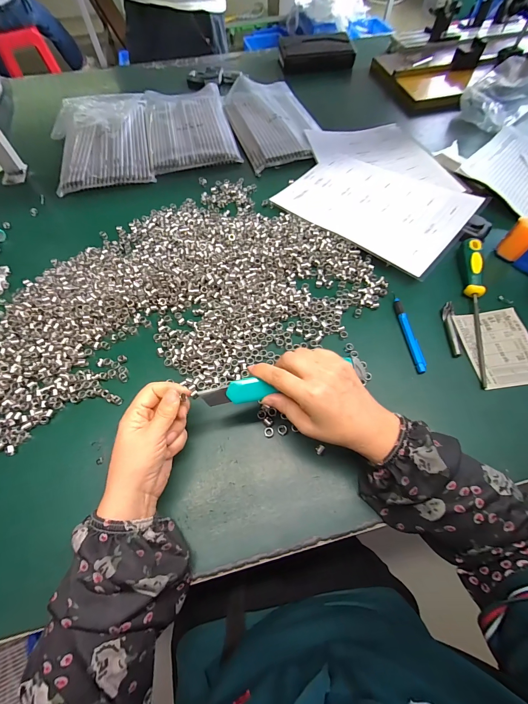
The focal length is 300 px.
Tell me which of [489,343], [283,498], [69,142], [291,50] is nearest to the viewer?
[283,498]

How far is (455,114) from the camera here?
753 mm

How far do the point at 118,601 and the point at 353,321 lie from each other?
0.40 meters

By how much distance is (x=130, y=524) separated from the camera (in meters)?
0.26

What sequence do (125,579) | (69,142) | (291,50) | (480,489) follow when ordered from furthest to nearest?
(291,50) > (69,142) > (480,489) > (125,579)

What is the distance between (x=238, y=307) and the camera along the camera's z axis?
16.77 inches

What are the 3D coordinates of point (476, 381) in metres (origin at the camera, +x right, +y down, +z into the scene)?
(0.271, 0.038, 0.380)

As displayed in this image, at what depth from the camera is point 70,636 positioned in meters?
0.23

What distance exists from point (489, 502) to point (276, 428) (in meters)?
0.21

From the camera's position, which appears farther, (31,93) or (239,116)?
(31,93)

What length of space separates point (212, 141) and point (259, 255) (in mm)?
372

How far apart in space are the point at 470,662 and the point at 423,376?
26.4 cm

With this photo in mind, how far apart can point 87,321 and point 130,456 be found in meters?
0.24

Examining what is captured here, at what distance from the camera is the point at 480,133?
0.70 m

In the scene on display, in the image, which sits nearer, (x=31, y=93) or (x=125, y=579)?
(x=125, y=579)

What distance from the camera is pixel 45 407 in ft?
1.21

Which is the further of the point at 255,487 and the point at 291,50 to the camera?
the point at 291,50

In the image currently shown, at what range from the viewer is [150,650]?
26.2cm

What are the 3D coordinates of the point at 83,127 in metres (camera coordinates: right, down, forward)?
(-0.400, -0.499, 0.660)

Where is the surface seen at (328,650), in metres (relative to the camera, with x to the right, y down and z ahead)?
(0.058, 0.266, 0.265)

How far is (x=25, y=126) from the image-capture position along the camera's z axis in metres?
0.86

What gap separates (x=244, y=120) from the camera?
0.69m

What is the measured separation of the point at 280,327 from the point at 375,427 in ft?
0.64
